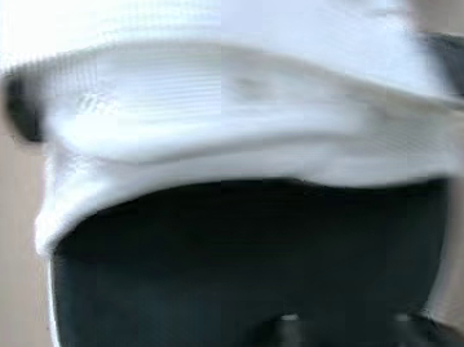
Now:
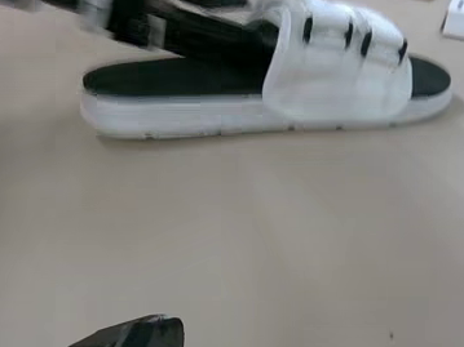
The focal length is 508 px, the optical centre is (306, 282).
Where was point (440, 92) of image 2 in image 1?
out of view
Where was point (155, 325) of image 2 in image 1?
on the gripper
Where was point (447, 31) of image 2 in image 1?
out of view
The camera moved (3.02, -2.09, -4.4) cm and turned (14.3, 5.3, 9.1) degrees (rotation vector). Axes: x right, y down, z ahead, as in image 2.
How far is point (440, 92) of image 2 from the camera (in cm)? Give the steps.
Match in image 1: out of view, so can't triangulate
Depth: about 39.1 cm
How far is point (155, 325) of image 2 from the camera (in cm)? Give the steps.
Match in image 1: it moves with the camera, so can't triangulate
Depth: about 8.4 cm
